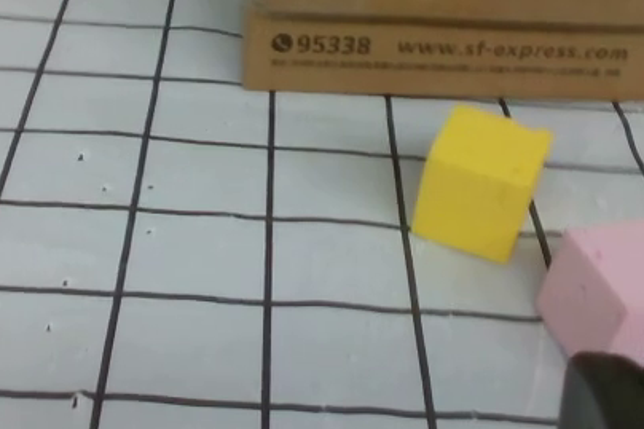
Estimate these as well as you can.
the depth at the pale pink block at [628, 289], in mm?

282 millimeters.

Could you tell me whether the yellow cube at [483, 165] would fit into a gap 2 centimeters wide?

No.

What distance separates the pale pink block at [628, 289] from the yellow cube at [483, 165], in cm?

6.3 centimeters.

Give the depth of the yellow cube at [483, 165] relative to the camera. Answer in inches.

12.7 inches.

